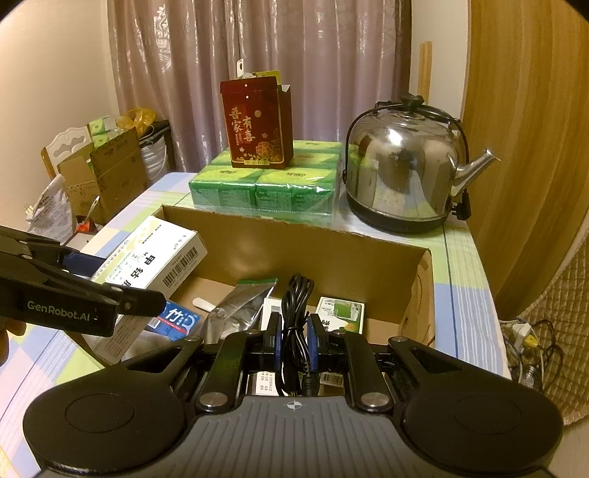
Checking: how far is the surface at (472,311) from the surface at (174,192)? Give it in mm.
~683 millimetres
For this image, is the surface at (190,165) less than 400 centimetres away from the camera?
Yes
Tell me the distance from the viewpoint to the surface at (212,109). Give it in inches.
~52.6 inches
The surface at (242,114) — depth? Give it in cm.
~42.4 centimetres
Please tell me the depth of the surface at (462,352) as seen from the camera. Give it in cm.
~29.0 centimetres
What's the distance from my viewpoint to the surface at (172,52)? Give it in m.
~1.155 metres
